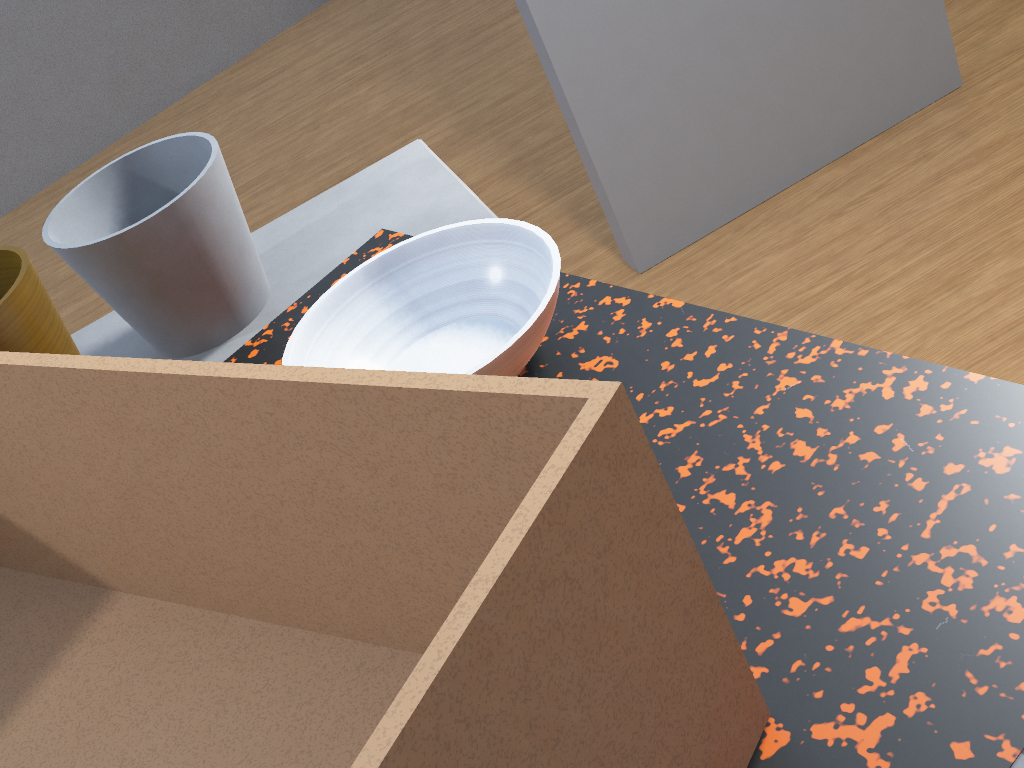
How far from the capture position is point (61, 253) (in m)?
0.624

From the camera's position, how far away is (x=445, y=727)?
26.4 cm

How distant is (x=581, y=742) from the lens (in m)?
0.302

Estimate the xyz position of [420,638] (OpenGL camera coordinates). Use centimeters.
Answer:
(-2.8, -7.9, -43.3)

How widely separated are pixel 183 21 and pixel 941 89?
86.46 inches

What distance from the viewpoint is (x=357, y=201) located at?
2.365ft

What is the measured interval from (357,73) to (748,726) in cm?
321.1

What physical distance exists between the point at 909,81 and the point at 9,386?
2.044 m

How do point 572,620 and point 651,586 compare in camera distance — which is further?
point 651,586

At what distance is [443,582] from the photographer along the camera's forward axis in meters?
0.401

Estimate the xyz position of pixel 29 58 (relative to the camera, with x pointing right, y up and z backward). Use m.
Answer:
(-1.223, 0.825, -3.550)

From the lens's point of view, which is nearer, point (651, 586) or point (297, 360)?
point (651, 586)

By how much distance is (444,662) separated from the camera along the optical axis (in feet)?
0.864

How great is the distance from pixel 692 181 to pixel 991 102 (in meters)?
0.502

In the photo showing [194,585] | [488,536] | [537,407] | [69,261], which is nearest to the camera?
[537,407]

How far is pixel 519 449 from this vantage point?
1.102ft

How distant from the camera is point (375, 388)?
0.348 m
